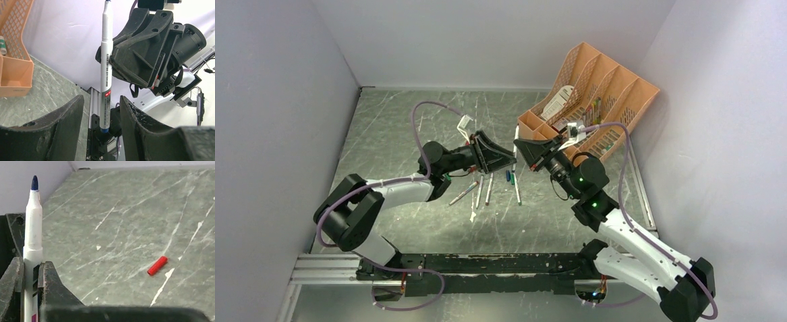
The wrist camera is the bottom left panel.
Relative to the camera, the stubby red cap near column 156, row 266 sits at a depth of 54 centimetres.
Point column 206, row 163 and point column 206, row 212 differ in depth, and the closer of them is point column 206, row 212.
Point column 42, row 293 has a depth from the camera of 10 centimetres.
